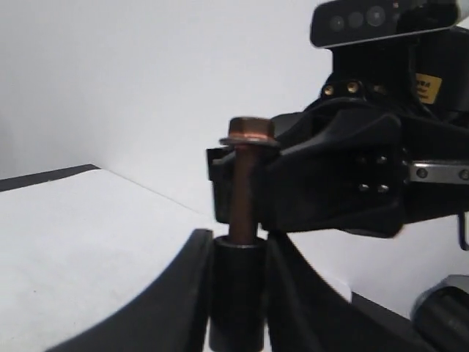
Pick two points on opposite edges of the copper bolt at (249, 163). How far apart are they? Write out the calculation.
Physical size ≈ 3.8 cm
Edge pixels: (246, 116), (255, 238)
Size in the image = √((255 − 246)² + (238 − 116)²) = 122 px
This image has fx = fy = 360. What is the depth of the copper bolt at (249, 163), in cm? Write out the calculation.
Distance = focal length × physical size / size in the image = 360 × 3.8 / 122 = 11.2 cm
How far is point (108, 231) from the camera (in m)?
0.607
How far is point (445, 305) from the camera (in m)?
0.398
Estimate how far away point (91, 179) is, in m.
0.795
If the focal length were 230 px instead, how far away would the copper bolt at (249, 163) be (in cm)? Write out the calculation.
Distance = focal length × physical size / size in the image = 230 × 3.8 / 122 = 7.2 cm
